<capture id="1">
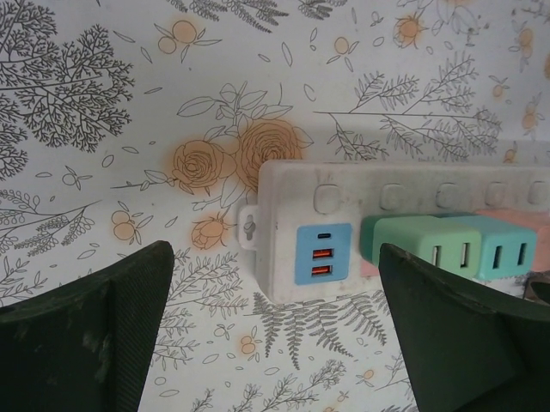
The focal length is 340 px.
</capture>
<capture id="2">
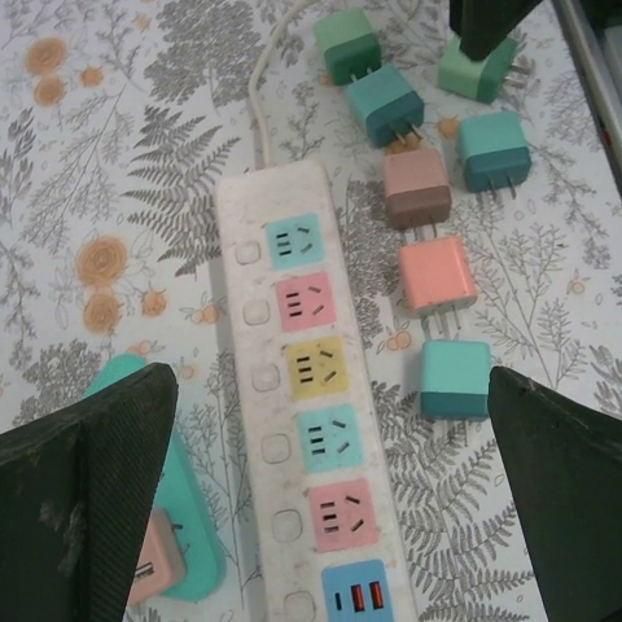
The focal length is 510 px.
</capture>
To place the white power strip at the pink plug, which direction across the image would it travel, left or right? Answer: Left.
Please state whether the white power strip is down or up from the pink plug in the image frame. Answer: Up.
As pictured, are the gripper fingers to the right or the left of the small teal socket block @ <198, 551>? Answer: Right.
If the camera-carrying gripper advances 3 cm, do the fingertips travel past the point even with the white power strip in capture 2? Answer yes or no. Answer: No.
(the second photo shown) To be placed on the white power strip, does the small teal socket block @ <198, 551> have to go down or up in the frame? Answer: Up.
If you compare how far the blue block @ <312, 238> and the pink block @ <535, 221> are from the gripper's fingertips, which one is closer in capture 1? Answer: The blue block.
